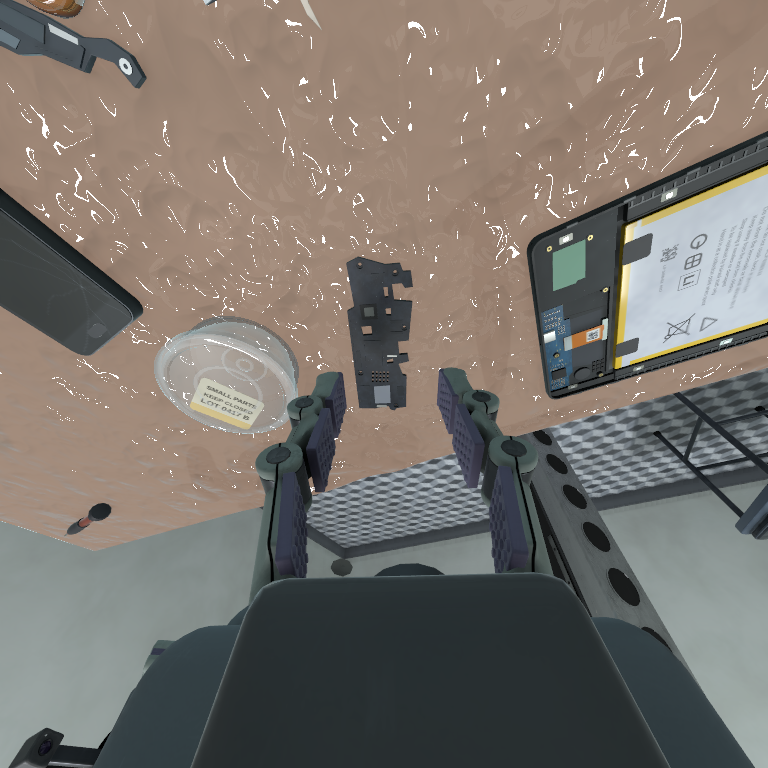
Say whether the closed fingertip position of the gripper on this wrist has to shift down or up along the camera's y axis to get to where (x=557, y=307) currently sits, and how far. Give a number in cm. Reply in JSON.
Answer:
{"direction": "up", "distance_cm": 5.6}

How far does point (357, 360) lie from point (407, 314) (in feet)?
0.15

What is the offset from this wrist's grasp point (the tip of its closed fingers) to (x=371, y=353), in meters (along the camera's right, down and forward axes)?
(-0.012, -0.031, 0.048)

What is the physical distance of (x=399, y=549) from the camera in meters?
2.21

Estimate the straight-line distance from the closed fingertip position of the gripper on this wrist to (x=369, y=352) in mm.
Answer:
58

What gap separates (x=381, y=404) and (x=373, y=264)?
0.10 m

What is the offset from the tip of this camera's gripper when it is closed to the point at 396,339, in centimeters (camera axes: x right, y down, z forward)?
(0.4, -3.9, 4.2)

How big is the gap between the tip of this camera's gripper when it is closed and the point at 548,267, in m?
0.11

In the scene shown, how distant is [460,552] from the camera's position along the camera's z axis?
201.7cm

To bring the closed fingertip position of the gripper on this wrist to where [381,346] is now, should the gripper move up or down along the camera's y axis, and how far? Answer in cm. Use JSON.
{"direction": "up", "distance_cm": 3.5}

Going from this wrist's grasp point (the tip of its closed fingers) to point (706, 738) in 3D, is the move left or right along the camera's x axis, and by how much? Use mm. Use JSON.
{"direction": "right", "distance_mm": 31}

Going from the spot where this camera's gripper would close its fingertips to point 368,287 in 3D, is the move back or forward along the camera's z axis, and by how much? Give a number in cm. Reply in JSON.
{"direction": "forward", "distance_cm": 2.0}

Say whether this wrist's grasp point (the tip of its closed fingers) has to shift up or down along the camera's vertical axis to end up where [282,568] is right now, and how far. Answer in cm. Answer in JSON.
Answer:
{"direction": "down", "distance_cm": 3.2}

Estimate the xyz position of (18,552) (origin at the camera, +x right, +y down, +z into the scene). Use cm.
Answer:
(-111.9, 51.6, 87.1)

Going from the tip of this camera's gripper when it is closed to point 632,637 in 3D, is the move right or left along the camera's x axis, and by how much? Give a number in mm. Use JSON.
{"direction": "right", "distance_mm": 31}

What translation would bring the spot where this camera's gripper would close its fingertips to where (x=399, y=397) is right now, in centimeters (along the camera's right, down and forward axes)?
(0.8, 0.0, 7.5)

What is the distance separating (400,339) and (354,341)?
29 millimetres

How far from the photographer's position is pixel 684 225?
0.14 meters

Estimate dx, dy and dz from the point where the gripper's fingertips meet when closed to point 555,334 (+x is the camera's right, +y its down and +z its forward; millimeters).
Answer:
(104, -42, 40)

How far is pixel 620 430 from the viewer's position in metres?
1.43
